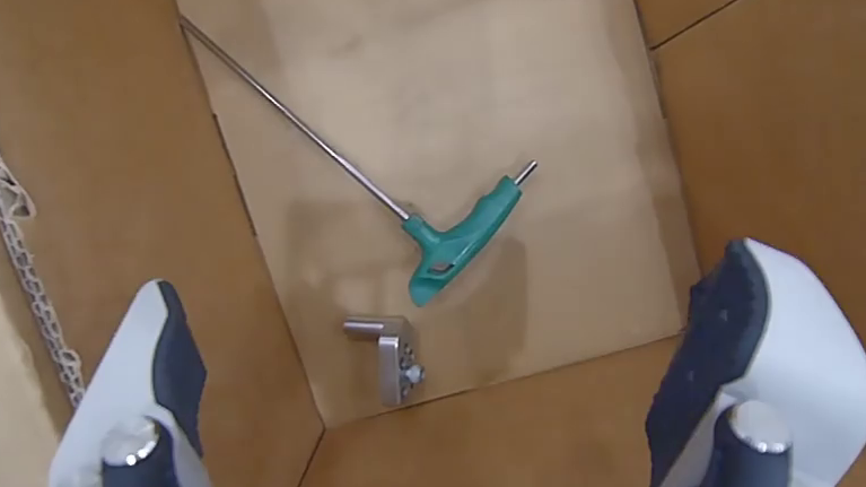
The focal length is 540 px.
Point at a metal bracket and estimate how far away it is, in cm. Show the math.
Position in the image: (397, 373)
Edge pixels: (373, 318), (411, 392)
Apparent size = √((411 - 373)² + (392 - 318)²) = 83 px
Physical size ≈ 4.2 cm
Depth = focal length × physical size / apparent size = 540 × 4.2 / 83 = 27.3 cm
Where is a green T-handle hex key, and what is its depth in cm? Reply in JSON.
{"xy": [453, 249], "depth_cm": 26.7}
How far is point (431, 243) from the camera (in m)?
0.269
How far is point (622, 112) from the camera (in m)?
0.271
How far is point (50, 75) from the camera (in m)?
0.159
